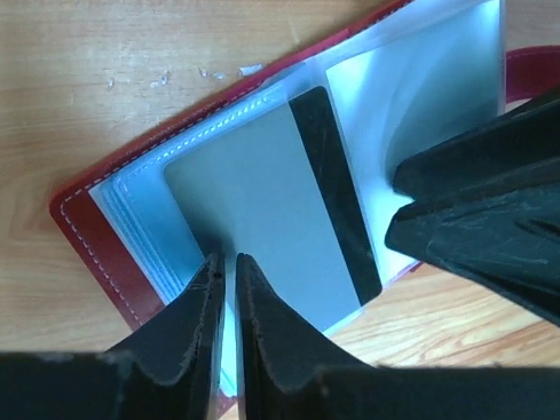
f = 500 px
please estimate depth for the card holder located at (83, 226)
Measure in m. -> 0.132 m.
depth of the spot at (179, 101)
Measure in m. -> 0.136 m.
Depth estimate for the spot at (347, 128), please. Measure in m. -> 0.163 m.
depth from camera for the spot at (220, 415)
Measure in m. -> 0.190 m.
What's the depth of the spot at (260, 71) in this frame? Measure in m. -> 0.145 m.
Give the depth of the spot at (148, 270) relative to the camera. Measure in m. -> 0.145 m.
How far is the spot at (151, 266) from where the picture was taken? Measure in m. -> 0.145 m.
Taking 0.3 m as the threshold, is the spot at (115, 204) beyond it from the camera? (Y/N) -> N.
